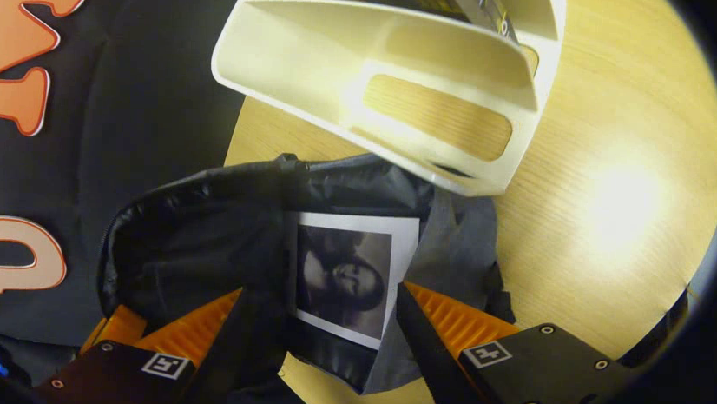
1. Which is at less depth: the bookshelf located at column 432, row 85 or pixel column 549, row 227? Answer in JSON.
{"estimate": "pixel column 549, row 227"}
2. Which is at less depth: pixel column 507, row 117 or pixel column 225, row 314? Answer in JSON.
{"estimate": "pixel column 225, row 314"}
3. Which is at less depth: pixel column 498, row 89 or pixel column 169, row 94? Answer in JSON.
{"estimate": "pixel column 498, row 89"}
4. Which is at less depth: pixel column 342, row 56 or pixel column 350, row 109? Answer in JSON.
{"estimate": "pixel column 342, row 56"}
5. Give me the direct distance from the bookshelf located at column 432, row 85 to pixel column 350, row 109. [cm] Answer in JSON.
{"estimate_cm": 10.0}
6. What's the distance between pixel column 342, row 56 and pixel column 225, row 314 in cm? Answer in JSON.
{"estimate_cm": 28.5}
